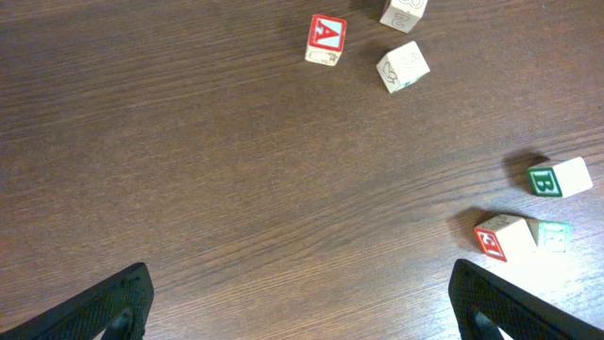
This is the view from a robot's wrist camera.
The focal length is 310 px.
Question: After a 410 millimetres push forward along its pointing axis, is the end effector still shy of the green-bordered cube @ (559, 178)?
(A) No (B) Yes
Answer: A

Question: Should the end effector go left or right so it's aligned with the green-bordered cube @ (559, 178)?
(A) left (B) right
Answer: B

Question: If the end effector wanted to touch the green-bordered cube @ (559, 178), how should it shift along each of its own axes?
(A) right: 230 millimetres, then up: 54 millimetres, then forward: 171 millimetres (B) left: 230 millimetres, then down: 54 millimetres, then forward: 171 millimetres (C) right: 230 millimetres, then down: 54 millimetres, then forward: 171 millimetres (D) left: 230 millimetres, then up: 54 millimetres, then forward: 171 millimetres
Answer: C

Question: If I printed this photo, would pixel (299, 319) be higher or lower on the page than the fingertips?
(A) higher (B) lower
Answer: B

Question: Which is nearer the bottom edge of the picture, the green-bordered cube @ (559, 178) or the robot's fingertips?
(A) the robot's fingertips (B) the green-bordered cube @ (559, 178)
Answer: A

